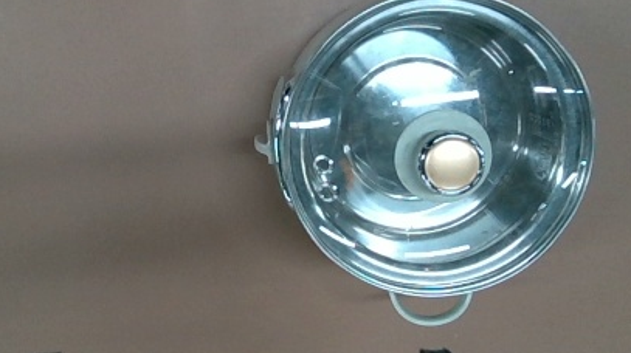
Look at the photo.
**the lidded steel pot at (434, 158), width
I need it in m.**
Probably around 0.243 metres.

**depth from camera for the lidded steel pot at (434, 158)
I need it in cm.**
Close to 41.5 centimetres.

